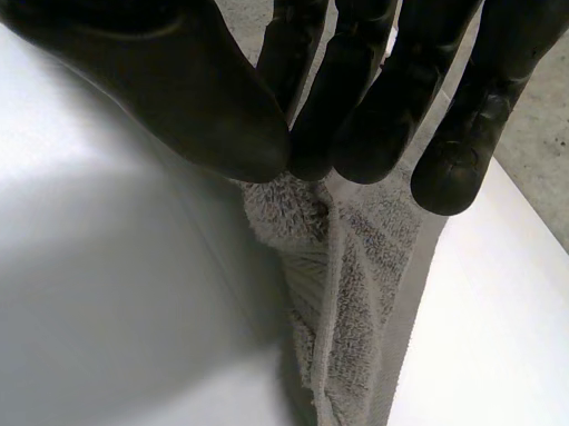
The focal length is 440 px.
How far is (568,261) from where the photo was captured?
536 mm

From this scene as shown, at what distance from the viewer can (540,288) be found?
404mm

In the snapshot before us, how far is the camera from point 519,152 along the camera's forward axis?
58.1cm

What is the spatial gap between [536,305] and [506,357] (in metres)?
0.12

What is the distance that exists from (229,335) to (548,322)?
0.32 meters

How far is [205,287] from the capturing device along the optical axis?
18.2cm

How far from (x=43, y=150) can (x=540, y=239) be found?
0.53 metres

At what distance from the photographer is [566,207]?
1.817ft

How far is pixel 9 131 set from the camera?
0.570 ft

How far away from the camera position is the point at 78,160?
0.18m

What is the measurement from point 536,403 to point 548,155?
1.311 feet

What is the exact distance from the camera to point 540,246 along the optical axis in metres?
0.49

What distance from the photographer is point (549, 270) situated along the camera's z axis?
45.6 centimetres

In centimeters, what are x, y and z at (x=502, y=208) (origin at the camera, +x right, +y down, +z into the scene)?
(24.6, -0.5, 48.0)

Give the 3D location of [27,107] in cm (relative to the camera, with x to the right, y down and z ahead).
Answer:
(-10.5, -4.3, 18.3)

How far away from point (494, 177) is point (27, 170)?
0.52 meters

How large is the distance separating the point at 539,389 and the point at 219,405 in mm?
233

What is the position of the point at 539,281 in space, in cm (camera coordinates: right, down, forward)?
(24.9, 6.7, 41.3)
